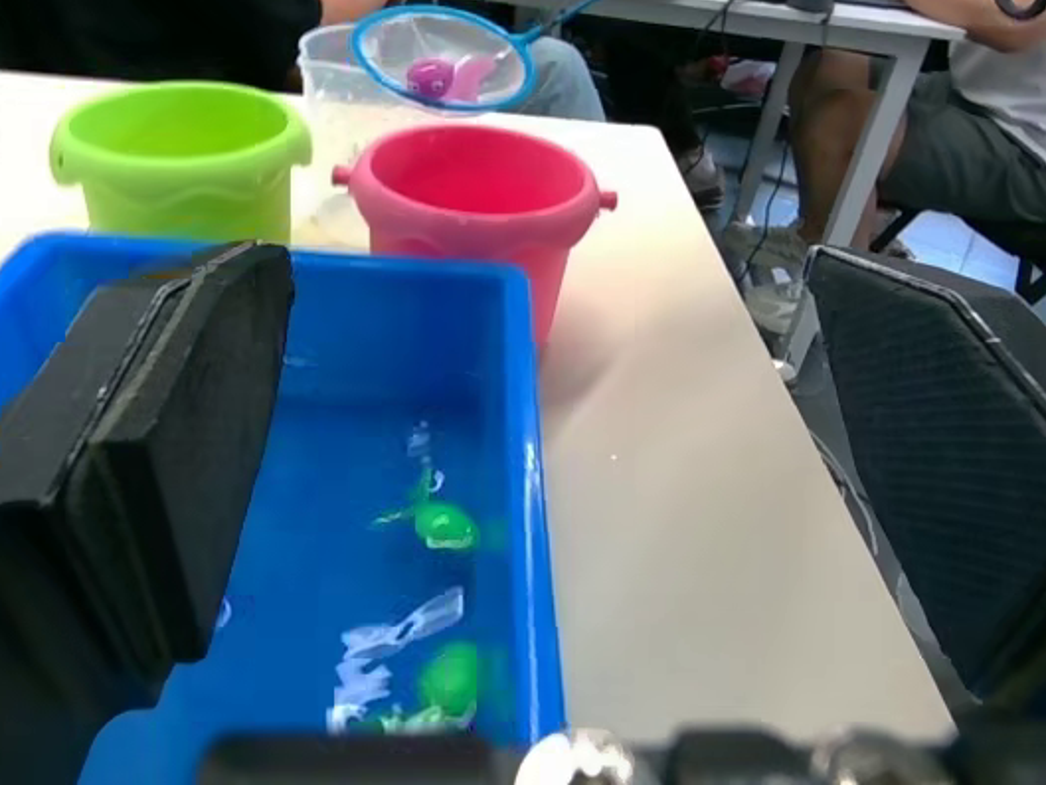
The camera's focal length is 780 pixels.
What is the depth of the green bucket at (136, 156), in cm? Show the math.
Real size ≈ 10.7 cm
Endpoints: (51, 150), (292, 167)
Size in pixels = √((292 − 51)² + (167 − 150)²) = 242 px
Distance = focal length × real size ÷ size in pixels = 780 × 10.7 ÷ 242 = 34.5 cm
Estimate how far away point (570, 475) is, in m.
0.32
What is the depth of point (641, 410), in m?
0.37
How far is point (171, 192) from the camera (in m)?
0.34
